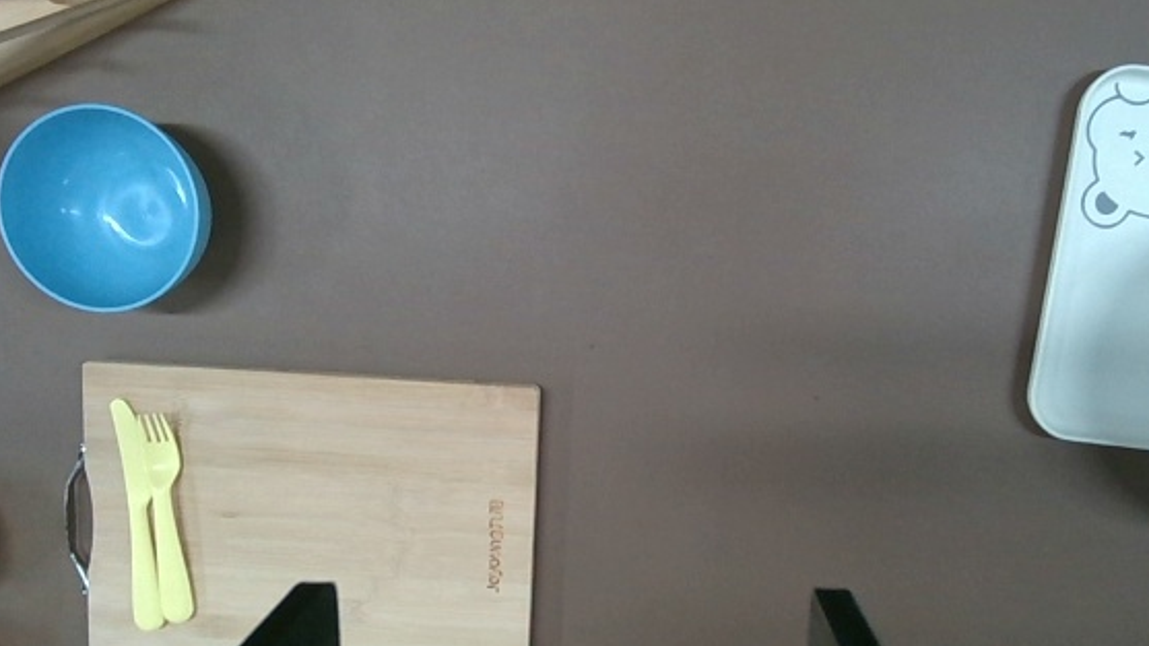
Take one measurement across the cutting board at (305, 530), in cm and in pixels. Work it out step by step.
Real span ≈ 32.5 cm
Edge pixels: (93, 519), (532, 543)
Apparent span = √((532 - 93)² + (543 - 519)²) = 440 px
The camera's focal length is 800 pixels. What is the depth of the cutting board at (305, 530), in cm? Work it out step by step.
Distance from the camera = focal length · real span / apparent span = 800 · 32.5 / 440 = 59.1 cm
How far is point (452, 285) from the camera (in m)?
0.58
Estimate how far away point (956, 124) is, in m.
0.57
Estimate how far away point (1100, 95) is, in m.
0.56
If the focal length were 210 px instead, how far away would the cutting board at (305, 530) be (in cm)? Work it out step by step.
Distance from the camera = focal length · real span / apparent span = 210 · 32.5 / 440 = 15.5 cm
